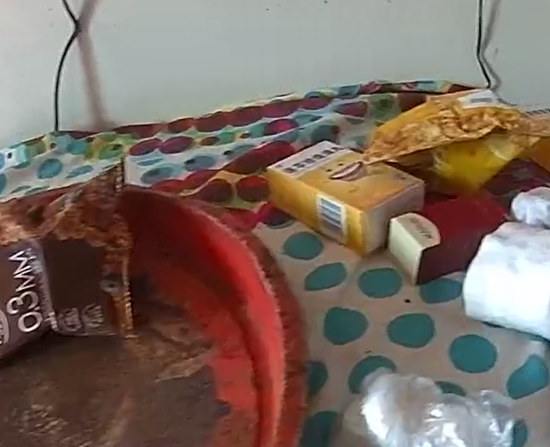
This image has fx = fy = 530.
> How far back from the lens is the surface at (157,304) in cm? Number only.
28.8
> Work out how far the surface at (83,40) is from the surface at (6,358). Answer in cm. Number only.
31.2
> Is the surface at (298,355) nearer to the camera than the surface at (147,364), or the other way round?
surface at (298,355)
